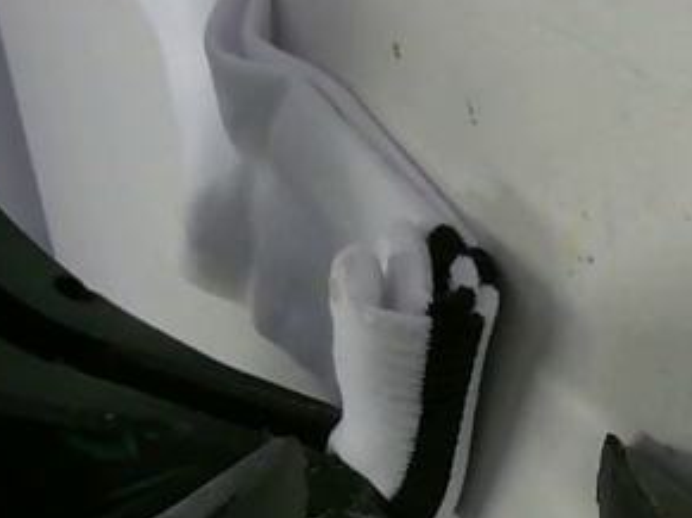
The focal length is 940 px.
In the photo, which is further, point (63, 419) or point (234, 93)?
point (234, 93)

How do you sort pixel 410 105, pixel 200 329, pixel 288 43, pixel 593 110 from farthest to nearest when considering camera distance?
pixel 200 329, pixel 288 43, pixel 410 105, pixel 593 110

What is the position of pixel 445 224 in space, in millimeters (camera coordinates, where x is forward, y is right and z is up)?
(169, 18, 6)

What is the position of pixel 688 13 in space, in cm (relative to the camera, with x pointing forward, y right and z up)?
(11.2, 4.1, 3.0)

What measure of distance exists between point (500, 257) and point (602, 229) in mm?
29

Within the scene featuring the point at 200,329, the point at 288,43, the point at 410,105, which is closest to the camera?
the point at 410,105

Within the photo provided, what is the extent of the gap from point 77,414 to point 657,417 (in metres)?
0.109

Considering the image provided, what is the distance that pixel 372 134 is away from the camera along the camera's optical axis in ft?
0.634

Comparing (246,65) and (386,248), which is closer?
(386,248)

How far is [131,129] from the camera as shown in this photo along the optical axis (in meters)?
0.379

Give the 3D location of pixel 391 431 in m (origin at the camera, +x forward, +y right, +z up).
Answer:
(0.169, 0.008, -0.031)

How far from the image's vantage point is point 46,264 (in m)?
0.219

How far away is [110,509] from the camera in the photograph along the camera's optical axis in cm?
19.3

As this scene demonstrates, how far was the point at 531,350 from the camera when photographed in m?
0.160

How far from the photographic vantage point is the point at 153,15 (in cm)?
28.3

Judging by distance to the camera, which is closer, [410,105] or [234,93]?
[410,105]

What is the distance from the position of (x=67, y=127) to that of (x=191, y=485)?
0.347 meters

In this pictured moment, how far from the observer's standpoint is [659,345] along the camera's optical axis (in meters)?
0.129

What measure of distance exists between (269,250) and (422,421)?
0.098m

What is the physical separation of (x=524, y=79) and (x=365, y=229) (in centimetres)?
6.2

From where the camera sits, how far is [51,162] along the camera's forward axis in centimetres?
57.6

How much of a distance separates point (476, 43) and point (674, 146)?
1.81 inches

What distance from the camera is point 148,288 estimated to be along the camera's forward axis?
0.429 m
